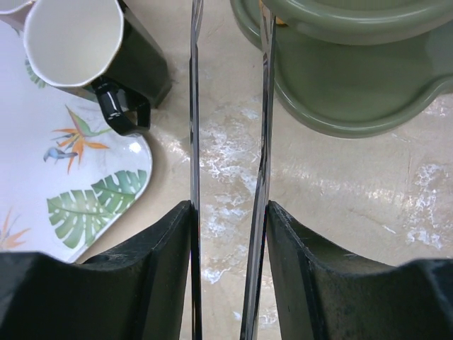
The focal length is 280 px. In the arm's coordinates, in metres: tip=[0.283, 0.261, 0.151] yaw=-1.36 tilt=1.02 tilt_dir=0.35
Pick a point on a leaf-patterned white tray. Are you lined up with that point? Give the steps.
Leaf-patterned white tray: at (71, 175)
Going straight down, the gripper lands at: (260, 208)
Error right in the picture: about -0.214 m
Error up in the picture: about 0.038 m
Picture right, in the arm's axes = (cos(yaw), sin(yaw)) = (cos(-1.36), sin(-1.36)) = (0.209, -0.978)
Picture up, in the arm's axes = (-sin(yaw), cos(yaw)) = (0.978, 0.209)
Move = error right * picture right + error up * picture up = -0.214 * (0.209, -0.978) + 0.038 * (0.978, 0.209) = (-0.008, 0.217) m
Target = tip + move = (0.283, 0.261) + (-0.008, 0.217) = (0.275, 0.478) m
Distance to move = sqrt((-0.008)^2 + 0.217^2) = 0.217 m
Lined up (within 0.02 m)? 0.217 >= 0.02, so no
